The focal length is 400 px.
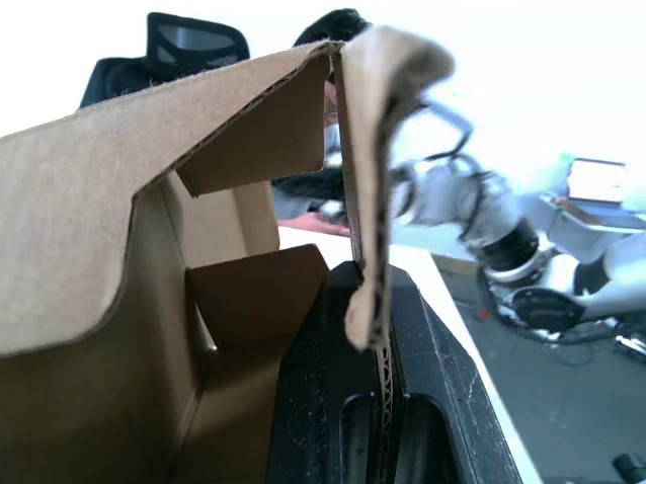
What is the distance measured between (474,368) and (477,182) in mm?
340

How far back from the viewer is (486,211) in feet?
1.251

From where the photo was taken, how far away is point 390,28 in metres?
0.068

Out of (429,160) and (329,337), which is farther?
(429,160)

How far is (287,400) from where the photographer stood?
2.38 inches

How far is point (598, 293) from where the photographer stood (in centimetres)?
36.0

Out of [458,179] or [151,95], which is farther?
[458,179]

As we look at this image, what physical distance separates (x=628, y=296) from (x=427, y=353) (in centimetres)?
37.4

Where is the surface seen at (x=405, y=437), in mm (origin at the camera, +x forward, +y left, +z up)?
(61, -13, -30)

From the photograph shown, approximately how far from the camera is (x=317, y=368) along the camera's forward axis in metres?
0.064

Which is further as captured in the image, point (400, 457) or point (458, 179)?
point (458, 179)

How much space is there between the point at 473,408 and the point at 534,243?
0.386 m

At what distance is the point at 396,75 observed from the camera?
0.063 meters

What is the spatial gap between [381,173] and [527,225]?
383mm

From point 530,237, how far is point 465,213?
7.3 cm

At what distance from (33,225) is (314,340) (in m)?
0.048

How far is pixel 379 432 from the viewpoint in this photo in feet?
0.200

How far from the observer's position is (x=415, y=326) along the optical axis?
2.74 inches

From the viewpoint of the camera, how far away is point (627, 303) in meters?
0.344

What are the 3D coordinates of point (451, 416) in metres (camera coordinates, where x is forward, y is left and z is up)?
(0.058, -0.019, -0.025)

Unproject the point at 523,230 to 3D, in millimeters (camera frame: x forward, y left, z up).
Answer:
(392, -199, 12)
